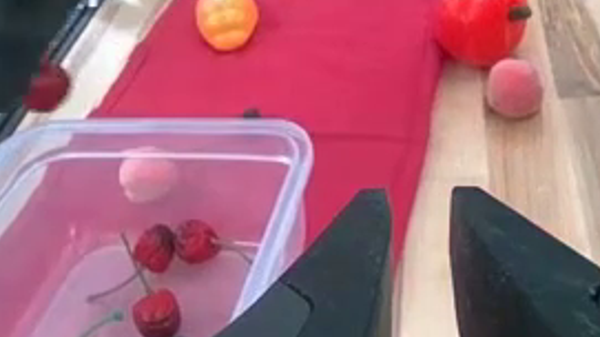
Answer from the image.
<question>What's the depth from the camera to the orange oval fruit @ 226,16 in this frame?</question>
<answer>20.1 in.</answer>
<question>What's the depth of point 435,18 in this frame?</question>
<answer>17.6 in.</answer>
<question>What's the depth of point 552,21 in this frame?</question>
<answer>18.3 in.</answer>
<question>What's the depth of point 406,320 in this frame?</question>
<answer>12.8 in.</answer>
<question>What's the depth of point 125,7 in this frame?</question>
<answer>24.2 in.</answer>
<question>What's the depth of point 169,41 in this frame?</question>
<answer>21.7 in.</answer>
